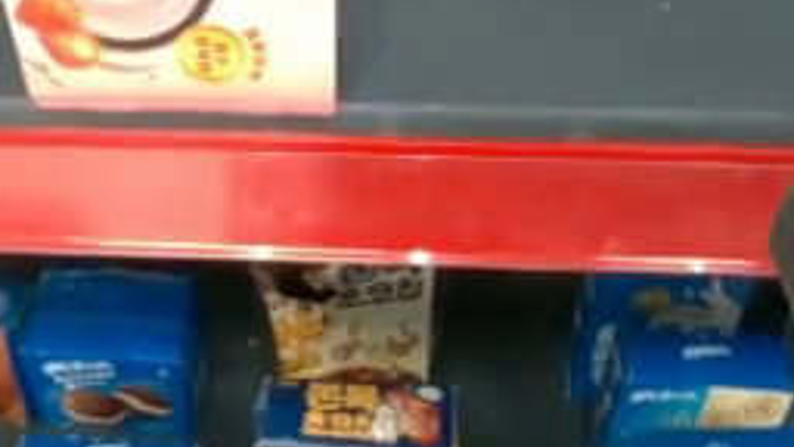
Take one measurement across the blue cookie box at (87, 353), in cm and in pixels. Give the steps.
Real size ≈ 11.5 cm
Edges: (17, 353), (200, 353)
Size in pixels = 200 - 17 = 183 px
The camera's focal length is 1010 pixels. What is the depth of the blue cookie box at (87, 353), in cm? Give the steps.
Depth = focal length * real size / size in pixels = 1010 * 11.5 / 183 = 63.5 cm
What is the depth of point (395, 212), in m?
0.236
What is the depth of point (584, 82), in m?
0.257
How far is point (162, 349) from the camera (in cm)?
62.9
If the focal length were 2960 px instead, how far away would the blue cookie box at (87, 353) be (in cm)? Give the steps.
Depth = focal length * real size / size in pixels = 2960 * 11.5 / 183 = 186.0 cm
